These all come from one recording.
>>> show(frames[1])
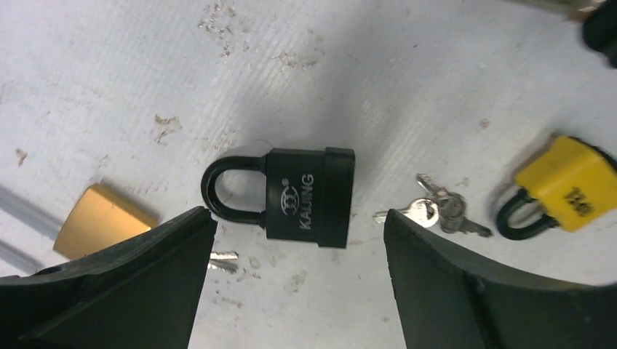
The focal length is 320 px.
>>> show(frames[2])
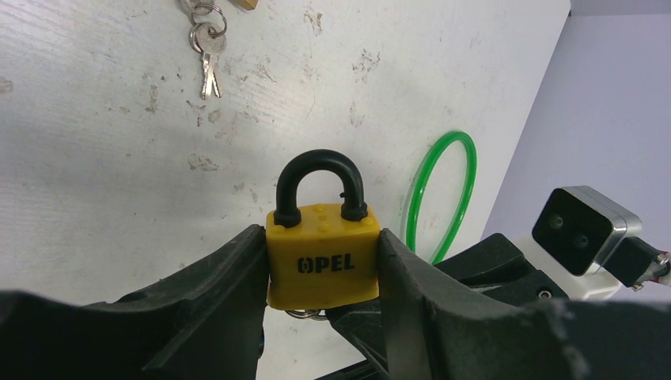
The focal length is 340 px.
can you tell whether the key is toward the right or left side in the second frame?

left

